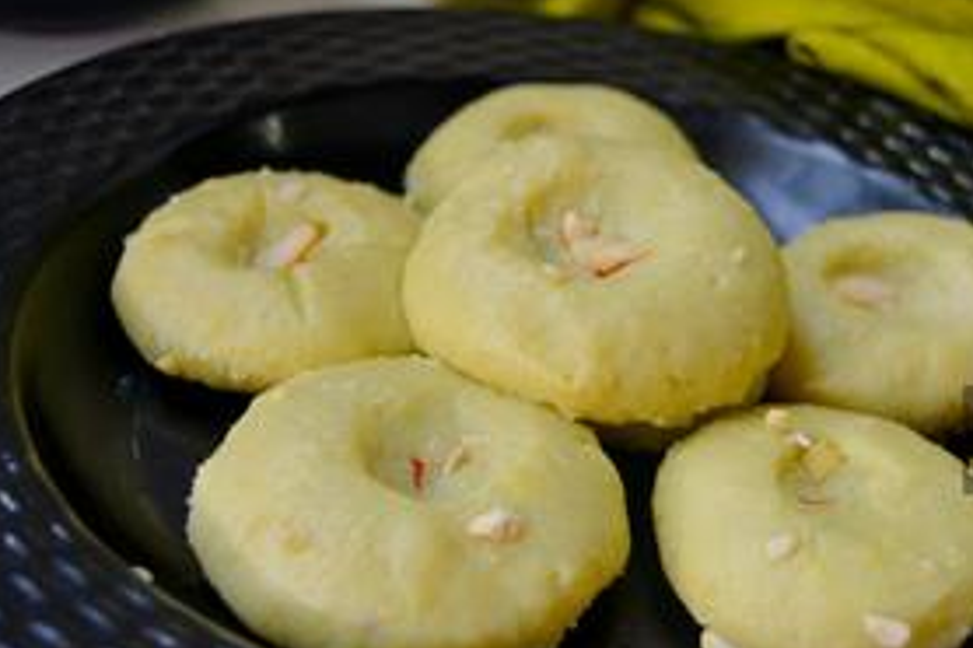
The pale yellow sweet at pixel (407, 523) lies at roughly 32 centimetres from the camera.
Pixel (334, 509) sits 33 centimetres from the camera.
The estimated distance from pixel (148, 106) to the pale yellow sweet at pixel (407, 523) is 11 centimetres.
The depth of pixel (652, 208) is 36 centimetres.
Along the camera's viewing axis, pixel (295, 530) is 32 centimetres out.
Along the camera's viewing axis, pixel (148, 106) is 40 centimetres out.
